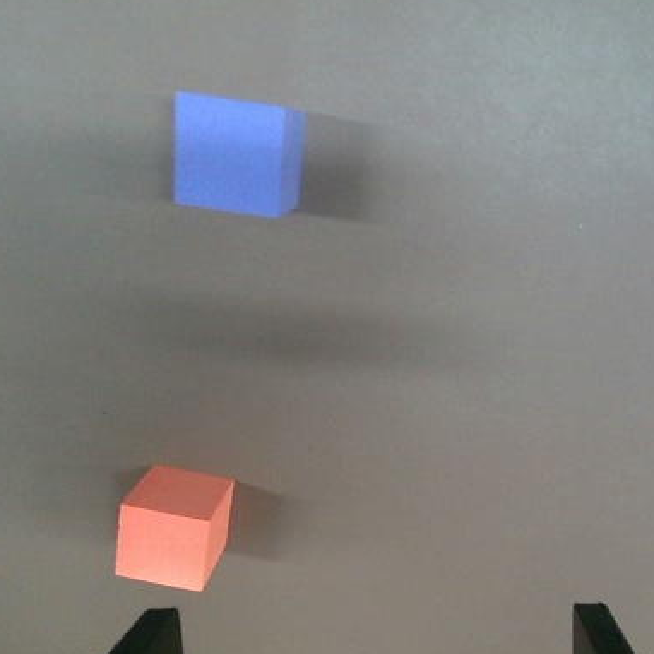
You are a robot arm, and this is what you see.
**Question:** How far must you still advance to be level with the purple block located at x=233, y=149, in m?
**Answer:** 0.220 metres.

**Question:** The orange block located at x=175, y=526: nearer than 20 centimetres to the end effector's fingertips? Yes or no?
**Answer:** No.

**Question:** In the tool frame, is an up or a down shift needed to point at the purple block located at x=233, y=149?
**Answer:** Up.

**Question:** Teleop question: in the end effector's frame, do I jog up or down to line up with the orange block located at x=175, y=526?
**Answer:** Down.

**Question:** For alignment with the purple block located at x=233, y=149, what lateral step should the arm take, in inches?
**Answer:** 3.6 inches left.

